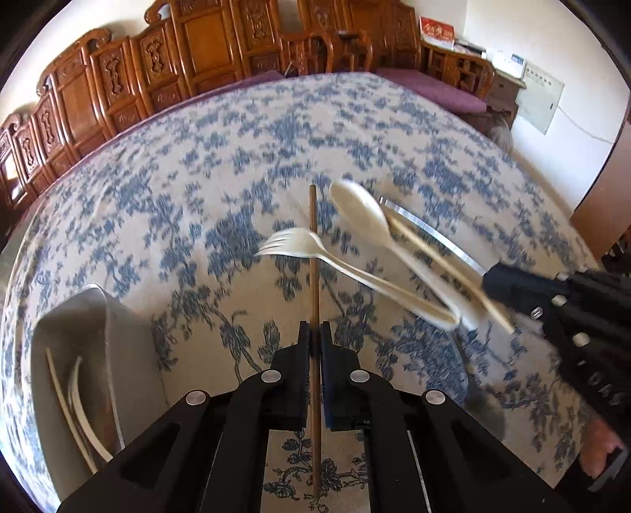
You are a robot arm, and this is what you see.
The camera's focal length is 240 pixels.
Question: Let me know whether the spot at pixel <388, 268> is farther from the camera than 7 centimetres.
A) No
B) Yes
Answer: B) Yes

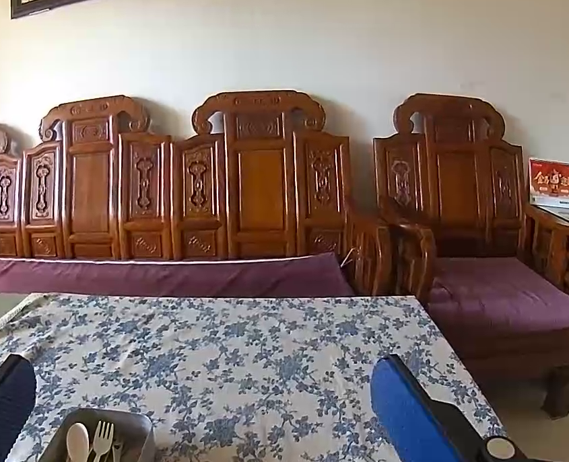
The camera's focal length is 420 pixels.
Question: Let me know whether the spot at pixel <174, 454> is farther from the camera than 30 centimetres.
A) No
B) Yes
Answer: B) Yes

